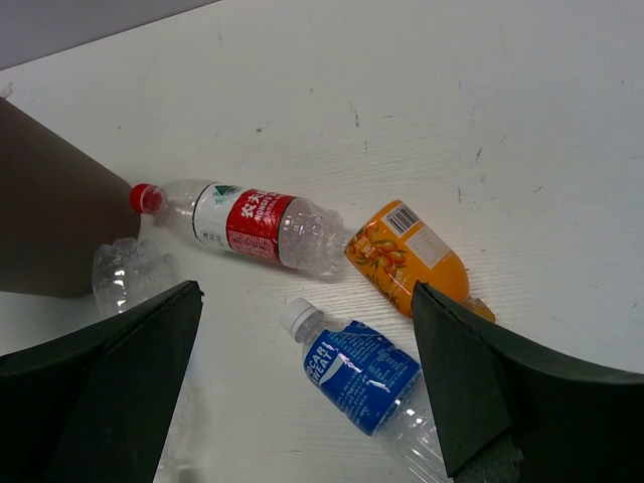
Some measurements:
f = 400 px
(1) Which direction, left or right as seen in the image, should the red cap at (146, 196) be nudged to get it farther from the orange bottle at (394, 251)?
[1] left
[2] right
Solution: [1]
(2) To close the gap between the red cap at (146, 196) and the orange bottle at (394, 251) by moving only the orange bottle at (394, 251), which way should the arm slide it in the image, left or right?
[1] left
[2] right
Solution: [1]
